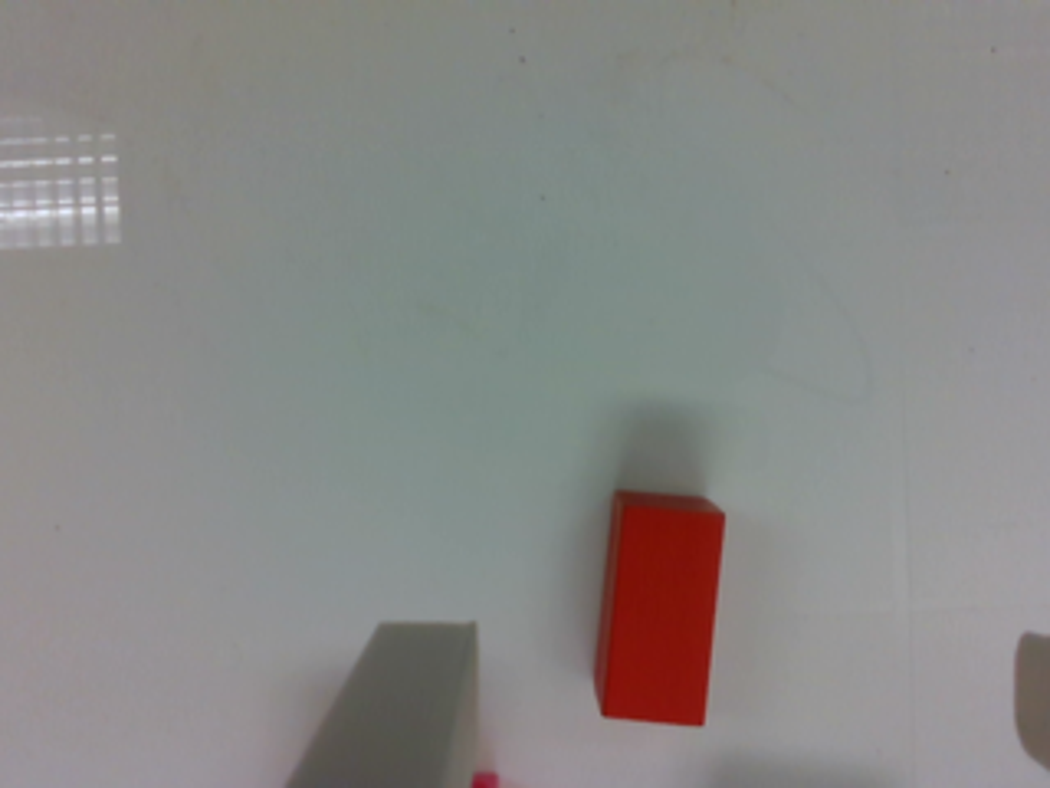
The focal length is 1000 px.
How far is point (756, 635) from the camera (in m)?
0.30
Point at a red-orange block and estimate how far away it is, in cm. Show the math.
Pixel: (664, 540)
Opposite edges: (647, 721), (670, 498)
Size in the image = √((670 - 647)² + (721 - 498)²) = 224 px
Physical size ≈ 6.1 cm
Distance = focal length × physical size / size in the image = 1000 × 6.1 / 224 = 27.2 cm
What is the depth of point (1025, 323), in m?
0.30
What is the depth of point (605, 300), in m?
0.30
